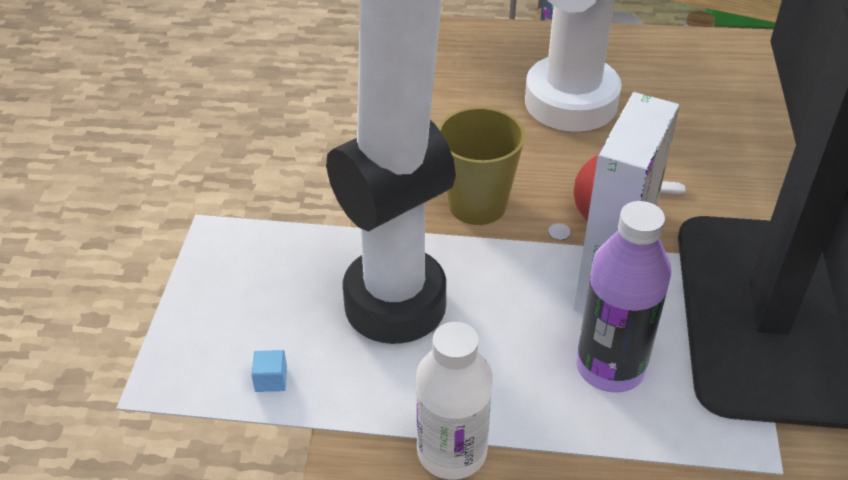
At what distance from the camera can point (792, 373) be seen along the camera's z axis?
2.549 feet

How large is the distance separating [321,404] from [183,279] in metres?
0.19

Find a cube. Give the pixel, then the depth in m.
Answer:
(269, 370), 0.763 m

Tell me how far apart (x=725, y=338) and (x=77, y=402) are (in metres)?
1.08

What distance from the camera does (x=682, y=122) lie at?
102.1 centimetres

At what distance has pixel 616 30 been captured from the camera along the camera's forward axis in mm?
1141

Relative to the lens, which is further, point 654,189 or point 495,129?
point 495,129

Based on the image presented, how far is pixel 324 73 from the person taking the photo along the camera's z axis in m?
2.14

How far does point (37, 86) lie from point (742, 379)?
1.77m

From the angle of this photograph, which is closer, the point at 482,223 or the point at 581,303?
the point at 581,303

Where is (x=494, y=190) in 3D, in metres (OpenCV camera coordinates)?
(0.063, -0.044, 0.878)

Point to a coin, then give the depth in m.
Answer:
[559,232], 0.904 m

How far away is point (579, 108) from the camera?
0.98m

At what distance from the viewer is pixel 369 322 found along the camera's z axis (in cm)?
79.5

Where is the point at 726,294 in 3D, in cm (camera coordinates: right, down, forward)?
(25.6, 4.6, 83.6)

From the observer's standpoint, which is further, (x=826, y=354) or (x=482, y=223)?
(x=482, y=223)

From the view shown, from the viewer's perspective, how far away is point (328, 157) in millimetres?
724

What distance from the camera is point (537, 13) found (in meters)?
2.29
